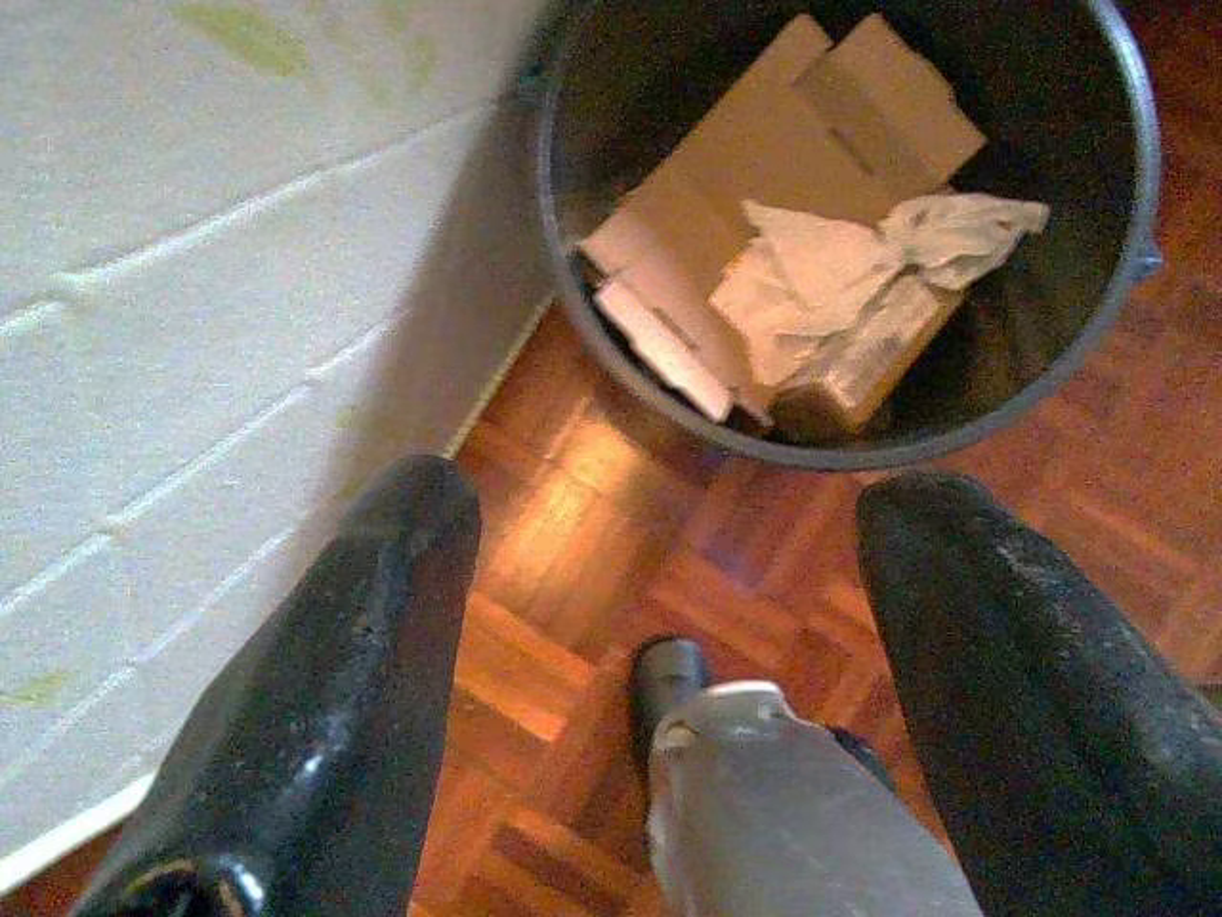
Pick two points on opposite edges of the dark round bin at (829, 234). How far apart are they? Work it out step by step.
Physical size ≈ 29.1 cm
Opposite edges: (547, 234), (1150, 234)
Apparent size = 1150 − 547 = 603 px
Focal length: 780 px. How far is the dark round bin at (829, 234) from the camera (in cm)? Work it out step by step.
Distance from the camera = focal length × physical size / apparent size = 780 × 29.1 / 603 = 37.6 cm
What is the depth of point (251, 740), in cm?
5.6
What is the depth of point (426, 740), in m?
0.078
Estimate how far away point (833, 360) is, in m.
0.493
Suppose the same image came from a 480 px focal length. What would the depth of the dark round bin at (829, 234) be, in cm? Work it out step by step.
Distance from the camera = focal length × physical size / apparent size = 480 × 29.1 / 603 = 23.2 cm
